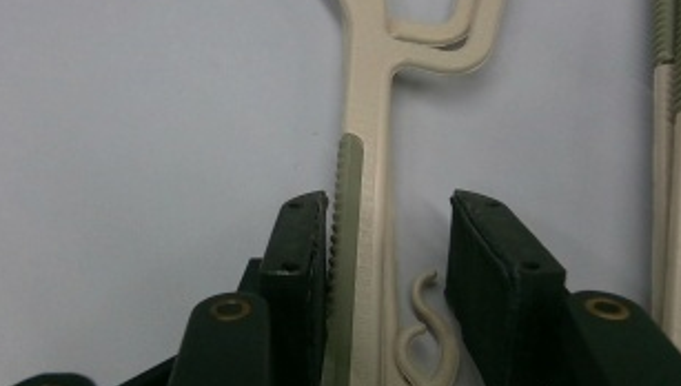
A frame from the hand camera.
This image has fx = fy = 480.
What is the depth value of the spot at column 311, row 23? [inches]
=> Estimated at 5.4 in.
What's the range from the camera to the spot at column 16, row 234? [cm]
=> The depth is 12.0 cm.
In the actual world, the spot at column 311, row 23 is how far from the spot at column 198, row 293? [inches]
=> About 3.1 in apart.
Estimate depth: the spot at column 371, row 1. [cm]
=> Maybe 13.0 cm.
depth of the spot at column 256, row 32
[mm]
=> Around 138 mm.
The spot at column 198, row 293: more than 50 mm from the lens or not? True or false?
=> True
